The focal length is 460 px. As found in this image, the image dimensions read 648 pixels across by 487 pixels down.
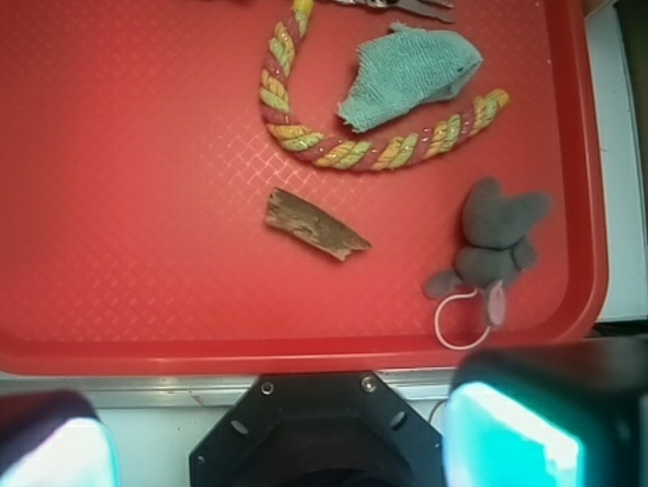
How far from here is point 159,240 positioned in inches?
11.01

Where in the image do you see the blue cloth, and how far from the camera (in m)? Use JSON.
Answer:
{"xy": [406, 77], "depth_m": 0.275}

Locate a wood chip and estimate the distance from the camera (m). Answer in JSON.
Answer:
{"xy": [317, 224], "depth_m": 0.277}

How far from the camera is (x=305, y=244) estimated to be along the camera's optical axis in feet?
0.945

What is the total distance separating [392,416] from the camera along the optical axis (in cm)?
28.1

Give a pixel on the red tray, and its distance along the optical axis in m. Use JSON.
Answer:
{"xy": [113, 192], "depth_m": 0.278}

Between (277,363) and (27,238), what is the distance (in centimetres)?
17.6

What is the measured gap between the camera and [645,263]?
0.323 m

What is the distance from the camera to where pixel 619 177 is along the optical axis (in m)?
0.323

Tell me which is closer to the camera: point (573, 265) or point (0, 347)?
point (0, 347)

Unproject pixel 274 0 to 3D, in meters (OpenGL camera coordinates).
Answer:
(-0.032, 0.159, -0.297)

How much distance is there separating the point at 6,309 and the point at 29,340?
25 millimetres

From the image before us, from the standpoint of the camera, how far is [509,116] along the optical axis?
30.5cm

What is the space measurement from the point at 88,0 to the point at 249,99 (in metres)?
0.127

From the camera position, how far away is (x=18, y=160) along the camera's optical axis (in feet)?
0.895

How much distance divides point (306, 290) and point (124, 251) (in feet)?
0.383

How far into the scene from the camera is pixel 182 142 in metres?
0.285

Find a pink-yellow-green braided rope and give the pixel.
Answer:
[303, 141]

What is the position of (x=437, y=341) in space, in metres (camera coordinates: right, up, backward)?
(0.071, -0.061, -0.292)

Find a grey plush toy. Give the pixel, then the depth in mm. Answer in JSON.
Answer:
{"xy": [492, 237], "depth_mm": 270}
